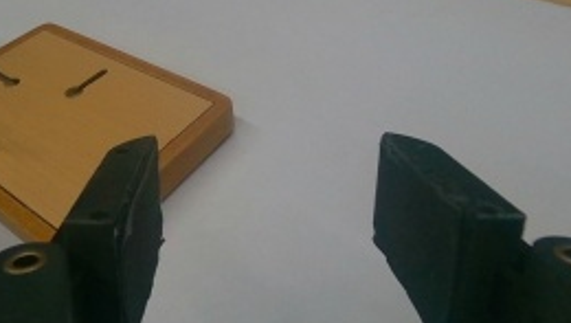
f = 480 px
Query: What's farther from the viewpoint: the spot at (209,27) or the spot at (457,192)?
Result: spot at (209,27)
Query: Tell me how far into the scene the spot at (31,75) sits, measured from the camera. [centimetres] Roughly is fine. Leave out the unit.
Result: 27
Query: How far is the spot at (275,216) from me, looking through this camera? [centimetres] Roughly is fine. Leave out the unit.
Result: 23
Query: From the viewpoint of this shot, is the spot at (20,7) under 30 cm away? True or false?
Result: false
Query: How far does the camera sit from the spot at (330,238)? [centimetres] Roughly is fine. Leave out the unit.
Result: 22
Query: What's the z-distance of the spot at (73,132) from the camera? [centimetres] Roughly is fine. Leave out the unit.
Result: 24
